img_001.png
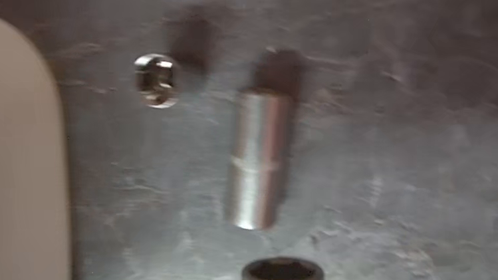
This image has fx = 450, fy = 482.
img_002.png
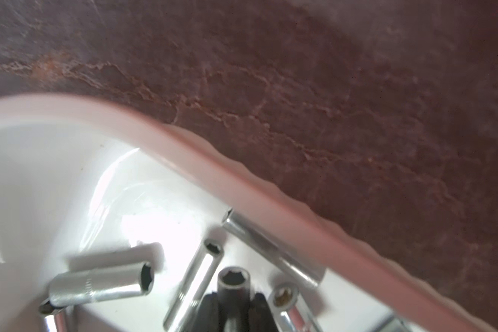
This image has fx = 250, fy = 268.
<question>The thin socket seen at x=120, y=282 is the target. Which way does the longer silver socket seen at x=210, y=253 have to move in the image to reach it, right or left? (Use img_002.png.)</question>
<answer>left</answer>
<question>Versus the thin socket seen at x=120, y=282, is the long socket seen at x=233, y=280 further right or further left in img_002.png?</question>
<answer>right</answer>
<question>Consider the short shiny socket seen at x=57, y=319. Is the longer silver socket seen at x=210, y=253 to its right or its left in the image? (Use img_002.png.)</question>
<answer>right</answer>
